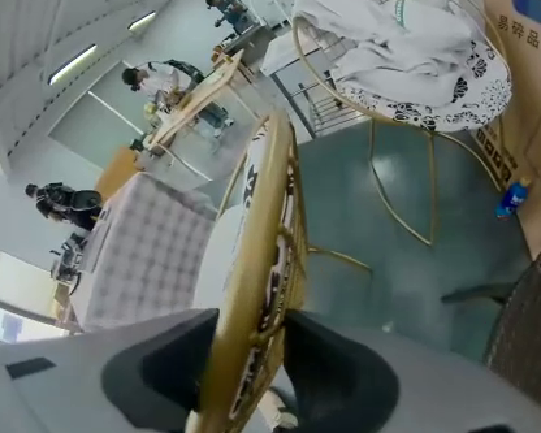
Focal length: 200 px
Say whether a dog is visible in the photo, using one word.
No

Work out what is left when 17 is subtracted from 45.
Subtracting 17 from 45 leaves 28.

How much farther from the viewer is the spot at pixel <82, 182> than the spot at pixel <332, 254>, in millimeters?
2375 mm

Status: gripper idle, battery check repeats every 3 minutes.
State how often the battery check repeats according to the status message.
The battery check repeats every 3 minutes.

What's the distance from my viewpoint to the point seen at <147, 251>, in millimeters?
678 mm

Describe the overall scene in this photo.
The view is tilted and shows a large indoor room with a dark greenish floor, chairs with gold-coloured frames and black-and-white patterned covers, and a table draped with a checked cloth. A gripper with dark fingertips holds the edge of a chair in the foreground. People are standing near tables in the background.

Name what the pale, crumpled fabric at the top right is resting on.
A chair with a patterned seat

